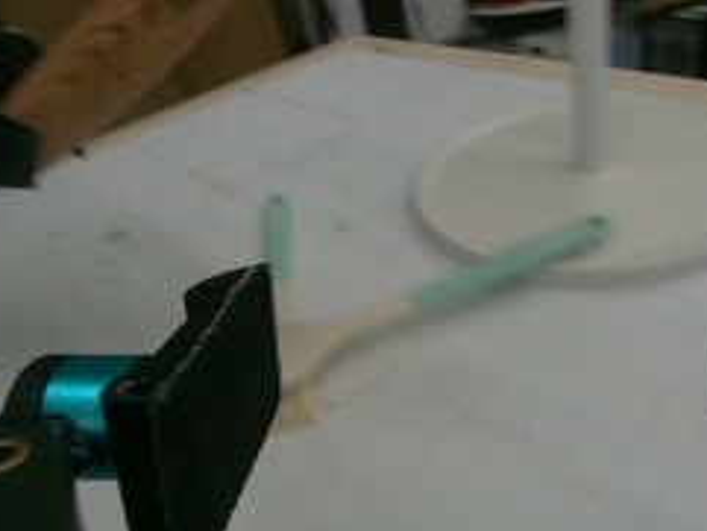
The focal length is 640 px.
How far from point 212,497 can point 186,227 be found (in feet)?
1.192

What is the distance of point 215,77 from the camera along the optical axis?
2.038 m

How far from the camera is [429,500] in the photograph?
8.40 inches

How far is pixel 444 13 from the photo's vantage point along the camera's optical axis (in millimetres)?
2571

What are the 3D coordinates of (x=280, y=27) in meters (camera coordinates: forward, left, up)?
(2.153, 0.233, 0.782)

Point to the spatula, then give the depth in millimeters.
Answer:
(426, 300), 280 millimeters

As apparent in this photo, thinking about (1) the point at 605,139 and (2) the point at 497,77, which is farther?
(2) the point at 497,77

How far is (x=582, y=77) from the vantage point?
322 mm

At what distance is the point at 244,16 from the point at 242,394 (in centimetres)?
212.4

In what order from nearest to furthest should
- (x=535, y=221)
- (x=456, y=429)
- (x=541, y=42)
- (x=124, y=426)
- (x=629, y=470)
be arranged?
1. (x=124, y=426)
2. (x=629, y=470)
3. (x=456, y=429)
4. (x=535, y=221)
5. (x=541, y=42)

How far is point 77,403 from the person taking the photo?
77mm

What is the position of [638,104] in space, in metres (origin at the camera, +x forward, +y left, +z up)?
(0.410, -0.192, 0.109)

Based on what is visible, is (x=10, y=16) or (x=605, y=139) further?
(x=10, y=16)

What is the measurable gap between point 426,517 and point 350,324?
9.6 cm

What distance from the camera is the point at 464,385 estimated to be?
9.96 inches

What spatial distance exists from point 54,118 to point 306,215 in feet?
0.696

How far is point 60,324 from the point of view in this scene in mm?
361

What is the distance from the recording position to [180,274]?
14.87 inches
